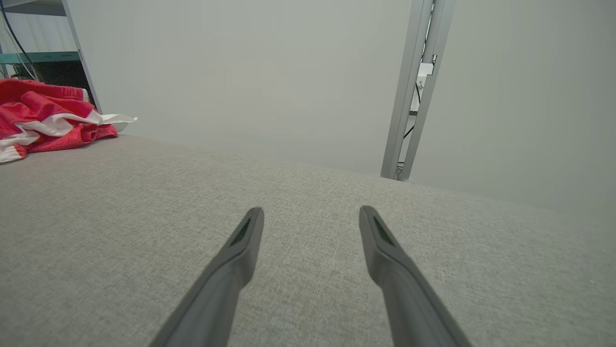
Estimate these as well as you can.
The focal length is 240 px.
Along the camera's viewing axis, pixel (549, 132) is 42.3 centimetres out.
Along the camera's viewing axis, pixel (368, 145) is 55.9 centimetres out.
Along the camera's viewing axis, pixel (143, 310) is 11.2 centimetres out.
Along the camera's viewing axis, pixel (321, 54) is 50.6 centimetres out.
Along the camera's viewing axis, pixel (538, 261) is 15.8 centimetres out.
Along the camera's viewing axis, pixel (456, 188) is 53.6 centimetres out.
